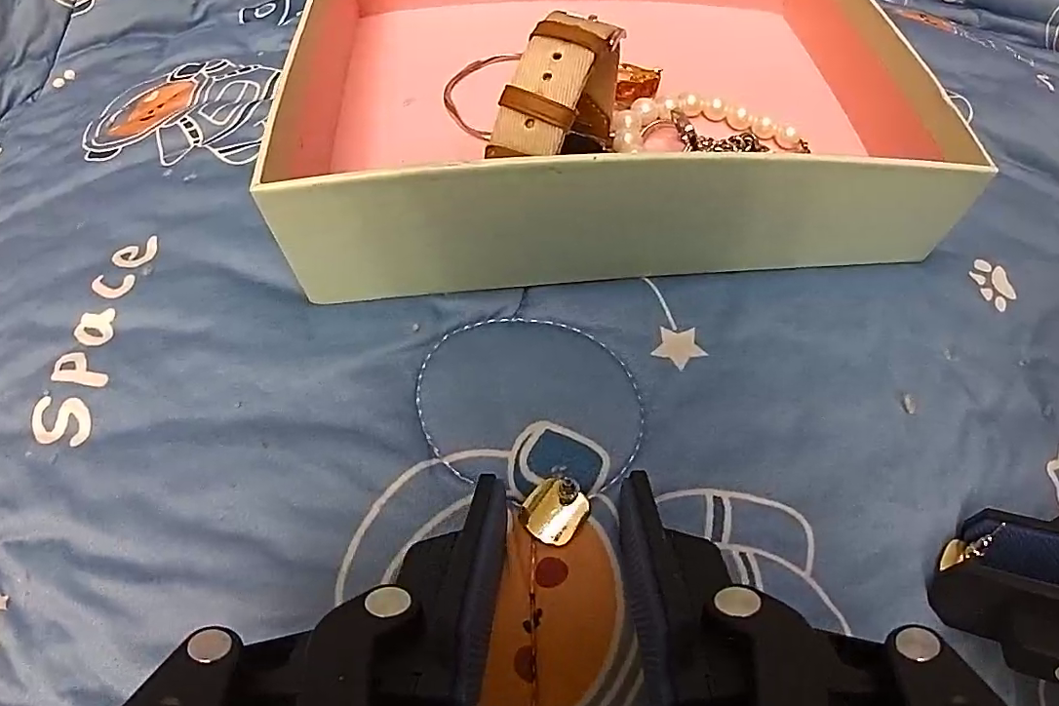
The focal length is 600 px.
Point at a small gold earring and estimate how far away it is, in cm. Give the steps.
Position in the image: (557, 511)
Edges: (534, 538), (574, 481)
Apparent size = √((574 - 534)² + (538 - 481)²) = 70 px
Real size ≈ 1.5 cm
Depth = focal length × real size / apparent size = 600 × 1.5 / 70 = 12.9 cm
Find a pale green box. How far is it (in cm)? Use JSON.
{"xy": [618, 231], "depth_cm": 14.4}
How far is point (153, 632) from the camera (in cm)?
8.9
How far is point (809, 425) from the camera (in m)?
0.135
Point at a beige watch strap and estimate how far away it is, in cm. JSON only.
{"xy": [555, 90], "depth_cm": 12.8}
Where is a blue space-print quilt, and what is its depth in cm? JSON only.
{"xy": [82, 265], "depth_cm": 14.5}
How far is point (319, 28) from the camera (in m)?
0.158
